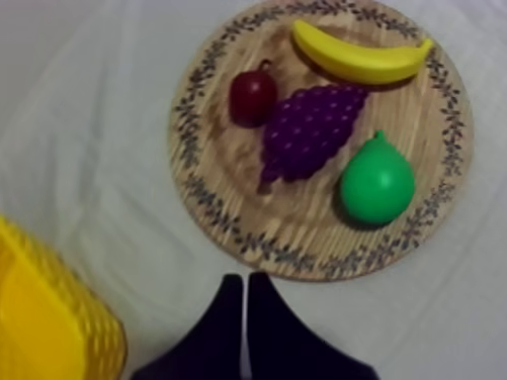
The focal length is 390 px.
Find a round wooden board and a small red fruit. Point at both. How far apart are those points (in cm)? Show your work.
Round wooden board: pixel (281, 229), depth ≈ 38.7 cm
Small red fruit: pixel (253, 94), depth ≈ 38.2 cm
Offset across the image ≈ 13.8 cm
Depth offset = 38.7 - 38.2 = 0.5 cm
Distance = √(offset across the image² + depth offset²) = √(13.8² + 0.5²) = 13.8 cm
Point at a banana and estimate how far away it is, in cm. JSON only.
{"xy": [364, 65], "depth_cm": 37.2}
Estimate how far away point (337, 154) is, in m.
0.391
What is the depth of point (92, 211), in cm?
45.4
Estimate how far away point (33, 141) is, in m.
0.507
